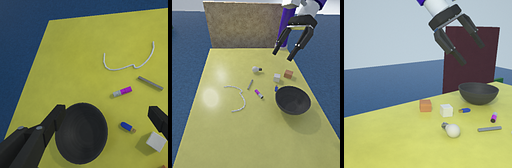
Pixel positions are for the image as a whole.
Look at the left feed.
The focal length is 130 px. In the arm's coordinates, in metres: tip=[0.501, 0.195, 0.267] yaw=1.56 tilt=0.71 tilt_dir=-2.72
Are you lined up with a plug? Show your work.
Plug: at (127, 127)
Where the gripper would land if lowered straight down: (127, 121)
Offset right in the picture: about 0.002 m
Offset up in the picture: about -0.015 m
Picture right, in the arm's axes = (cos(yaw), sin(yaw)) = (cos(1.56), sin(1.56)) = (0.011, 1.000)
Picture up, in the arm's axes = (-sin(yaw), cos(yaw)) = (-1.000, 0.011)
Move = offset right * picture right + offset up * picture up = 0.002 * (0.011, 1.000) + (-0.015) * (-1.000, 0.011) = (0.015, 0.002) m
New position = tip + move = (0.501, 0.195) + (0.015, 0.002) = (0.516, 0.197) m
Distance to move = sqrt(0.015^2 + 0.002^2) = 0.015 m
Lined up (within 0.02 m)? 0.015 < 0.02, so yes
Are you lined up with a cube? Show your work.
Cube: at (156, 141)
Where the gripper would land if lowered straight down: (127, 121)
Offset right in the picture: about 0.061 m
Offset up in the picture: about -0.044 m
Picture right, in the arm's axes = (cos(yaw), sin(yaw)) = (cos(1.56), sin(1.56)) = (0.011, 1.000)
Picture up, in the arm's axes = (-sin(yaw), cos(yaw)) = (-1.000, 0.011)
Move = offset right * picture right + offset up * picture up = 0.061 * (0.011, 1.000) + (-0.044) * (-1.000, 0.011) = (0.045, 0.061) m
New position = tip + move = (0.501, 0.195) + (0.045, 0.061) = (0.546, 0.256) m
Distance to move = sqrt(0.045^2 + 0.061^2) = 0.076 m
Lined up (within 0.02 m)? 0.076 >= 0.02, so no
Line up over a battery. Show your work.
Battery: at (122, 91)
Where the gripper would land if lowered straight down: (127, 121)
Offset right in the picture: about -0.007 m
Offset up in the picture: about 0.075 m
Picture right, in the arm's axes = (cos(yaw), sin(yaw)) = (cos(1.56), sin(1.56)) = (0.011, 1.000)
Picture up, in the arm's axes = (-sin(yaw), cos(yaw)) = (-1.000, 0.011)
Move = offset right * picture right + offset up * picture up = -0.007 * (0.011, 1.000) + 0.075 * (-1.000, 0.011) = (-0.075, -0.006) m
New position = tip + move = (0.501, 0.195) + (-0.075, -0.006) = (0.426, 0.189) m
Distance to move = sqrt((-0.075)^2 + (-0.006)^2) = 0.075 m
Lined up already (within 0.02 m)? 0.075 >= 0.02, so no
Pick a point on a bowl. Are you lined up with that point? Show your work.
Bowl: at (82, 133)
Where the gripper would land if lowered straight down: (127, 121)
Offset right in the picture: about -0.124 m
Offset up in the picture: about -0.032 m
Picture right, in the arm's axes = (cos(yaw), sin(yaw)) = (cos(1.56), sin(1.56)) = (0.011, 1.000)
Picture up, in the arm's axes = (-sin(yaw), cos(yaw)) = (-1.000, 0.011)
Move = offset right * picture right + offset up * picture up = -0.124 * (0.011, 1.000) + (-0.032) * (-1.000, 0.011) = (0.031, -0.124) m
New position = tip + move = (0.501, 0.195) + (0.031, -0.124) = (0.532, 0.071) m
Distance to move = sqrt(0.031^2 + (-0.124)^2) = 0.128 m
Lined up (within 0.02 m)? 0.128 >= 0.02, so no
